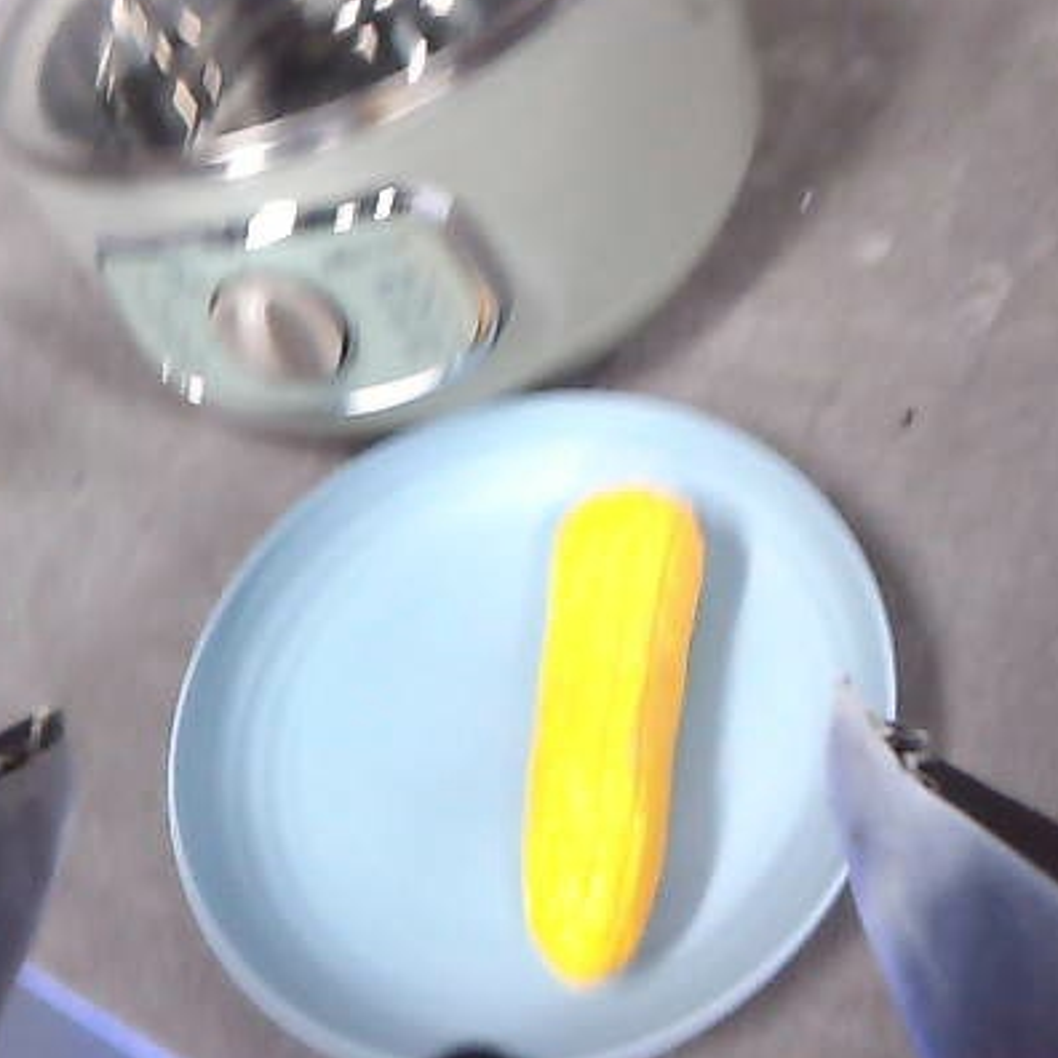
Operator: will need to grip the yellow corn, how wide is it
Report lengths in millimetres. Number only.
Robot: 34
Operator: Report the longest visible dimension of the yellow corn. Report lengths in millimetres. Number only.
Robot: 127
Operator: What's the camera's distance to the lid? Report lengths in millimetres. Number only.
Robot: 457
